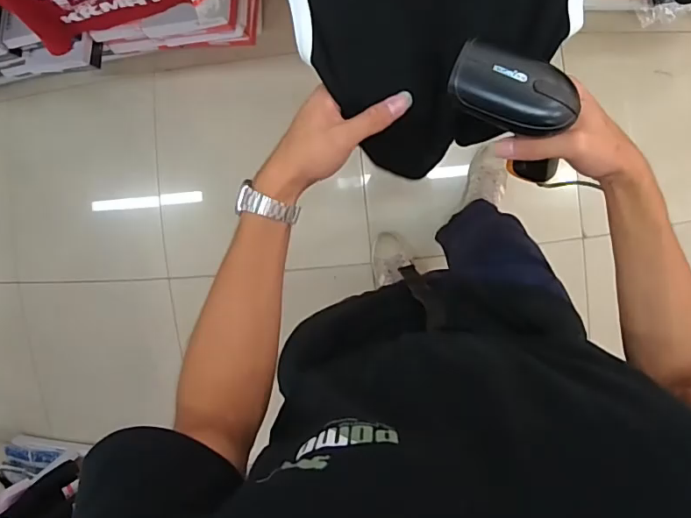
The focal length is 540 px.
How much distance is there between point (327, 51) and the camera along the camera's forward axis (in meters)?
0.419

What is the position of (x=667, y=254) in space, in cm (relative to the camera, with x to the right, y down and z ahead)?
(26.9, 0.4, 39.7)

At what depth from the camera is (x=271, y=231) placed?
17.98 inches

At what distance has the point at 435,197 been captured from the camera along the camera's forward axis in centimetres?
130.4

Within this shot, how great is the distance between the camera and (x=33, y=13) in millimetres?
641

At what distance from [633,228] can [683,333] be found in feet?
0.349

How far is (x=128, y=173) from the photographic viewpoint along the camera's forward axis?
1391 millimetres

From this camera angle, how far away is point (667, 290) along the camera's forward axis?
0.401m

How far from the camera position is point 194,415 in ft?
1.395

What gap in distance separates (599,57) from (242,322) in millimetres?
1324

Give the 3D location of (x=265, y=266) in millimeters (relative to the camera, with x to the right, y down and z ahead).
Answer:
(-68, 7, 456)

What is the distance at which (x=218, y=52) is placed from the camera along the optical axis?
4.094 ft

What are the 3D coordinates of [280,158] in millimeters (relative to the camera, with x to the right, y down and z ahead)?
(-56, -84, 450)

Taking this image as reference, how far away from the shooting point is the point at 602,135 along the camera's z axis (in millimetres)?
376
